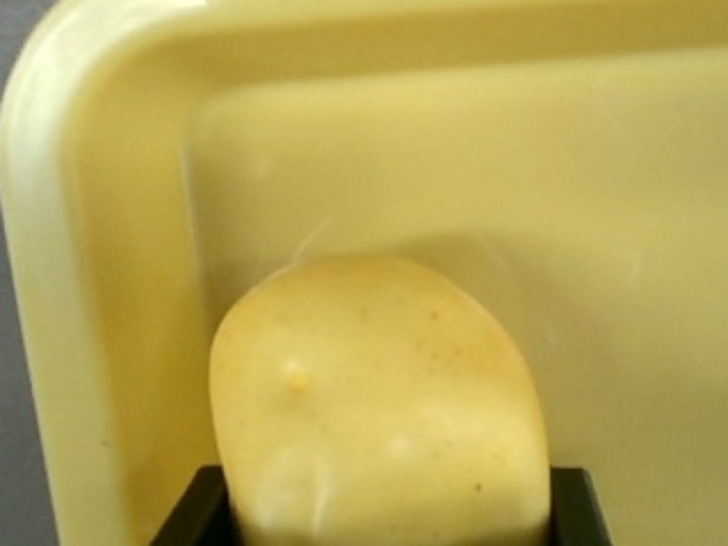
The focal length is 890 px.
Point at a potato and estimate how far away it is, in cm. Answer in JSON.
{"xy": [379, 423], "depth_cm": 13.5}
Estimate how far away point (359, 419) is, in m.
0.135
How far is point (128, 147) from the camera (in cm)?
17.3
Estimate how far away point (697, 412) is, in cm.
18.9
